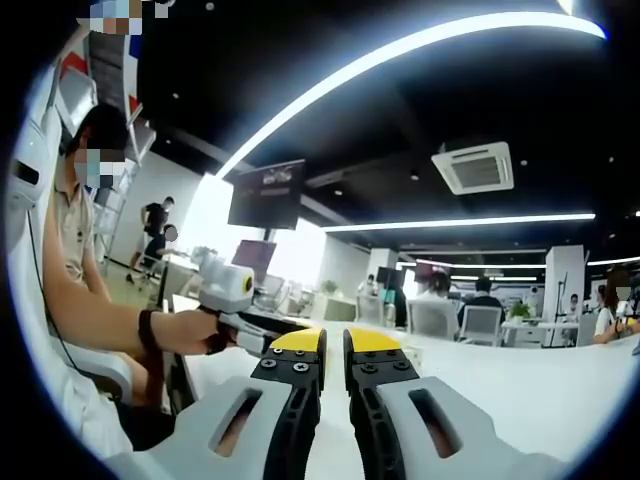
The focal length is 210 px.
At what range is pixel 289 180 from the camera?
105.4 cm

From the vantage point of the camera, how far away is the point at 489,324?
5.418 feet

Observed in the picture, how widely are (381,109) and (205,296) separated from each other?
2.450m

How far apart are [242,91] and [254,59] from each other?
0.584 meters

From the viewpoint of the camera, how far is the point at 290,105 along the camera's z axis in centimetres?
198.1

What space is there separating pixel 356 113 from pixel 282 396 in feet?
8.687

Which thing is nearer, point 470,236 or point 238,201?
point 238,201

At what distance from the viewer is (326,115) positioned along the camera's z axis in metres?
2.387

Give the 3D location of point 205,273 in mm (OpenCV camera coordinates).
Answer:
(-181, 58, 260)

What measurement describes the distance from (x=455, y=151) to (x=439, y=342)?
1993 millimetres

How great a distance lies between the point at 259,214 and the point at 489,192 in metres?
3.228

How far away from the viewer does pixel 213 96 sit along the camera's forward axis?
218.8 centimetres

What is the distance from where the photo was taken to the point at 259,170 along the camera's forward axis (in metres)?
1.198

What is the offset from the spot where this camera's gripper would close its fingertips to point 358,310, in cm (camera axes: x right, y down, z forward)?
(30.7, 87.9, 229.9)

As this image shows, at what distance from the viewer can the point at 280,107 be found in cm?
235.8

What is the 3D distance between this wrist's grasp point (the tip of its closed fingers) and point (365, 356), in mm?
48

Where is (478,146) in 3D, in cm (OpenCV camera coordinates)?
(159.3, -94.5, 176.1)

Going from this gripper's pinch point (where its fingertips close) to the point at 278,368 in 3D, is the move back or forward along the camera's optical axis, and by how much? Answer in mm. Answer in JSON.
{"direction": "back", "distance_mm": 59}

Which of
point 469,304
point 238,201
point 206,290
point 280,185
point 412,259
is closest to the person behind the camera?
point 206,290

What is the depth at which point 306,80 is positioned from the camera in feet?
6.214

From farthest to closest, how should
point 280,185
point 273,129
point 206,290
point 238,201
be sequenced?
1. point 273,129
2. point 238,201
3. point 280,185
4. point 206,290

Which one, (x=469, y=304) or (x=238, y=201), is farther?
(x=469, y=304)

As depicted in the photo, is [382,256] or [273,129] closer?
[273,129]

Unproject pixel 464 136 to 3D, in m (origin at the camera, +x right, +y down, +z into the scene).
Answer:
(1.531, -1.120, 1.916)

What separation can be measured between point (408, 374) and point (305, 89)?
2.624 meters

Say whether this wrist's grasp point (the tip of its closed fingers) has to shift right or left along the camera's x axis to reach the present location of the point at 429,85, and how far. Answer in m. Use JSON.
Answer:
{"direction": "right", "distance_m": 0.931}

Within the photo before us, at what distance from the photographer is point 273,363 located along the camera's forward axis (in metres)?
0.069
